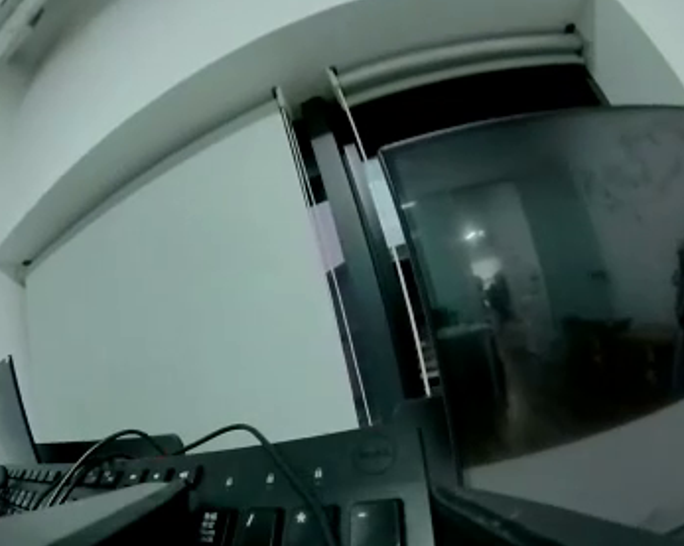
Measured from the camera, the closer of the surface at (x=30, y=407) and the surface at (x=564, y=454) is the surface at (x=564, y=454).
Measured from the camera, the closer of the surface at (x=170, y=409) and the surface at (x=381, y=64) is the surface at (x=170, y=409).
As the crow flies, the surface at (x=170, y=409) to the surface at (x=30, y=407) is 83.8 cm.
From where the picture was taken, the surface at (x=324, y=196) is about 72.4 cm away.
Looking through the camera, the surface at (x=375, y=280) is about 65.7 cm away.
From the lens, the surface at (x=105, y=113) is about 66.4 cm away.
